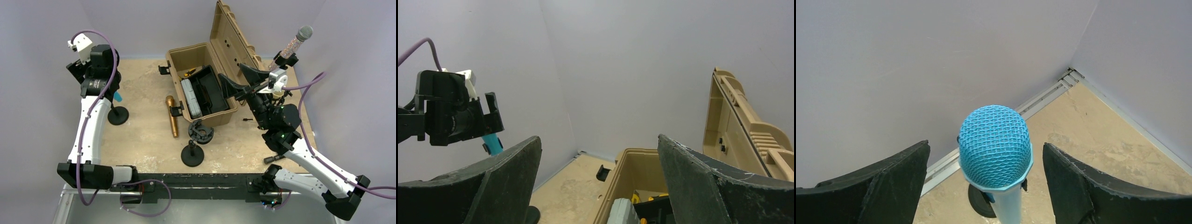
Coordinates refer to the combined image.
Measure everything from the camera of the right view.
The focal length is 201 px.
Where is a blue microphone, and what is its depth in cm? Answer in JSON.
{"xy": [995, 147], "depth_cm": 10.7}
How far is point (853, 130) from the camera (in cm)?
29.8
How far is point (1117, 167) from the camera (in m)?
0.492
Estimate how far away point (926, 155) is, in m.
0.139
